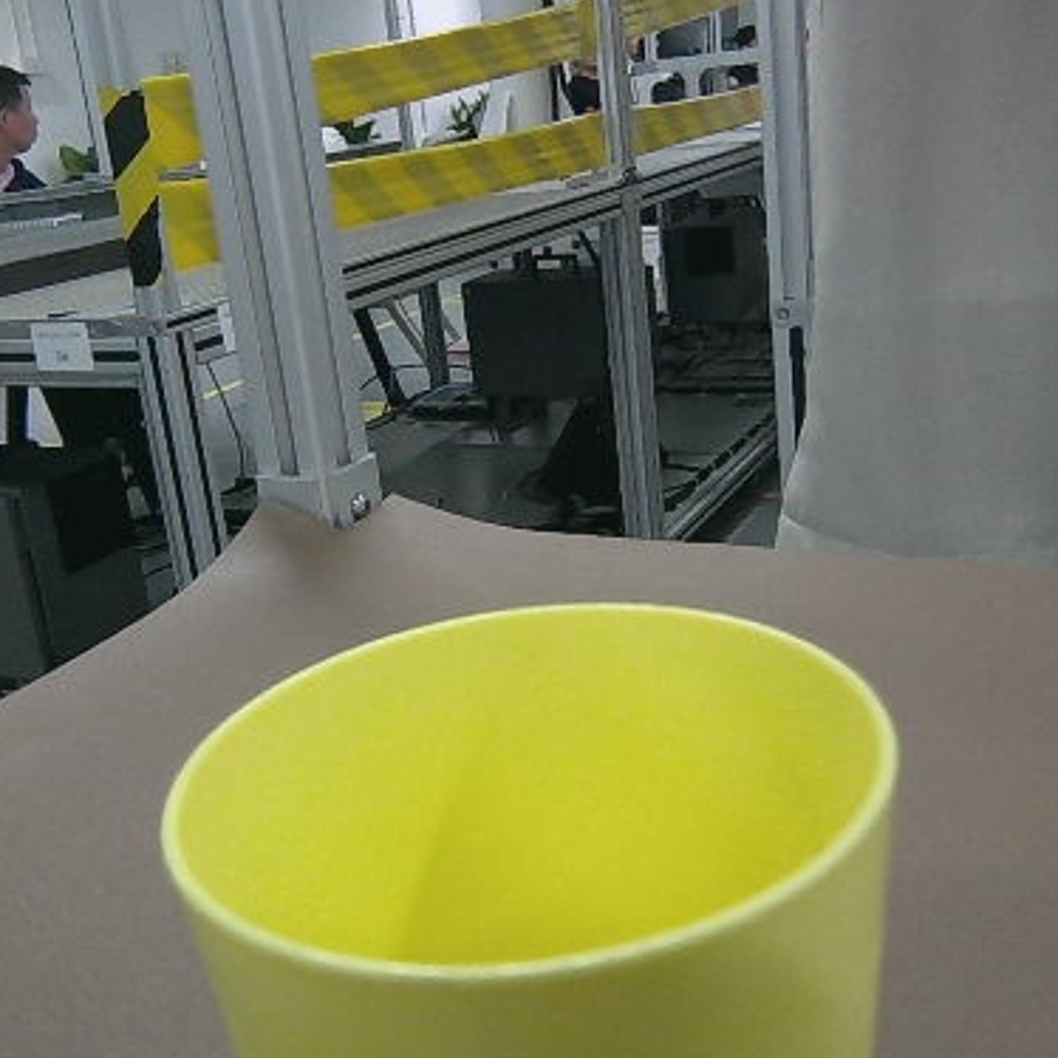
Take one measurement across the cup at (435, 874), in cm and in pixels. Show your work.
Actual size ≈ 7.2 cm
Opposite edges: (171, 874), (884, 874)
Size in pixels = 884 − 171 = 713 px
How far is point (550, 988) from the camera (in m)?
0.111
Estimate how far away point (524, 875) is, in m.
0.189
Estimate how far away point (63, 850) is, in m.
0.306
